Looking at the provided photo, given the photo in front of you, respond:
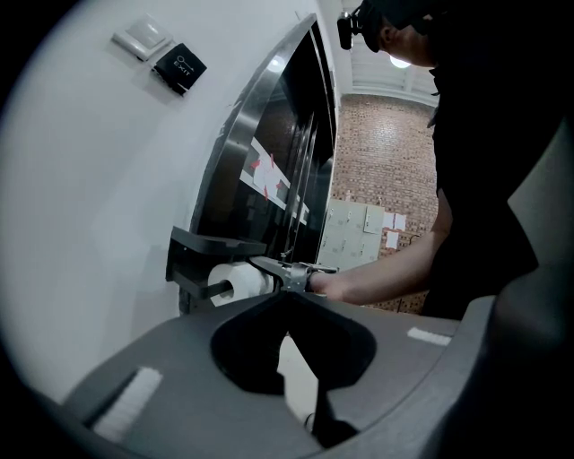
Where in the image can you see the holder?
[211,244]

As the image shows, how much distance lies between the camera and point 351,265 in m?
2.01

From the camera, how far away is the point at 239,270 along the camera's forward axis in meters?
0.19
